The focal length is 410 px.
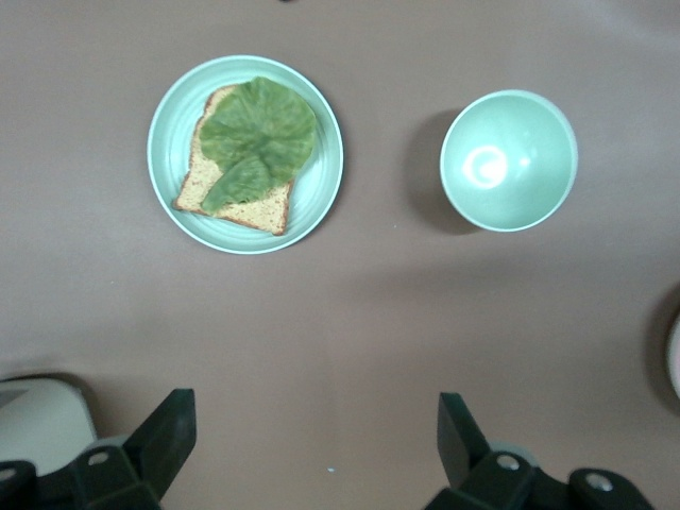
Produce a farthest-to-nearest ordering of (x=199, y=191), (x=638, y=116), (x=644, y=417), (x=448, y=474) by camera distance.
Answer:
(x=644, y=417) > (x=638, y=116) > (x=199, y=191) > (x=448, y=474)

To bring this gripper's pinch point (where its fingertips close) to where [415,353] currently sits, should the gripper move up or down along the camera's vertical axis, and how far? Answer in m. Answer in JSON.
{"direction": "down", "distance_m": 0.046}

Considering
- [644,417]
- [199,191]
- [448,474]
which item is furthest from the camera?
[644,417]

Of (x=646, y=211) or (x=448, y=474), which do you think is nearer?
(x=448, y=474)

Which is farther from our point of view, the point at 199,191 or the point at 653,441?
the point at 653,441

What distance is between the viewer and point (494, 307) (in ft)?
1.55

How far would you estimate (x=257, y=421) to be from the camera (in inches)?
18.87

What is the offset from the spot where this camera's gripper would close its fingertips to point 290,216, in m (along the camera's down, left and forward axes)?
(-0.109, 0.046, 0.279)

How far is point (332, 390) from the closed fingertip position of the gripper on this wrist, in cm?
32.6

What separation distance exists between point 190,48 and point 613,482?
48.4 cm

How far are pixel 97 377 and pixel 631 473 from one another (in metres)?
0.65

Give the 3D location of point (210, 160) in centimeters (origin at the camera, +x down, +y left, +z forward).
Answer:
(-10.1, 13.6, 42.1)

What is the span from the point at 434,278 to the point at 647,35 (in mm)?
347

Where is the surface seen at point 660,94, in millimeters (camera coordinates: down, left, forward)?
(-182, -347, 448)

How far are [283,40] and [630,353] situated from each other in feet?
1.75

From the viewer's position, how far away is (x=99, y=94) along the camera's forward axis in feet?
1.41

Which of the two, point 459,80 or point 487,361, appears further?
point 487,361

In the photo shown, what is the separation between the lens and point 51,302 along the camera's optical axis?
1.497 feet

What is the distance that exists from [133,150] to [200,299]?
0.576 ft

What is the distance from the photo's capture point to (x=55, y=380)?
44.7 centimetres

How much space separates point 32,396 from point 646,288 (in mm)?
679

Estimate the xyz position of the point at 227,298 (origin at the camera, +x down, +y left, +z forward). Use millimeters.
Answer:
(43, 130, 462)

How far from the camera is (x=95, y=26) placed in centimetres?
42.2

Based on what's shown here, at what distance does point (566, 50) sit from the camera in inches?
17.29

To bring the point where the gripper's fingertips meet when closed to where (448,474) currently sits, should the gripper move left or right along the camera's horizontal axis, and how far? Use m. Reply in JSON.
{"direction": "right", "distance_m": 0.045}

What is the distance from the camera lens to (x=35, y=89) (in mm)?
428

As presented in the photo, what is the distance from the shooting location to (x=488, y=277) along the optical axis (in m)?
0.47
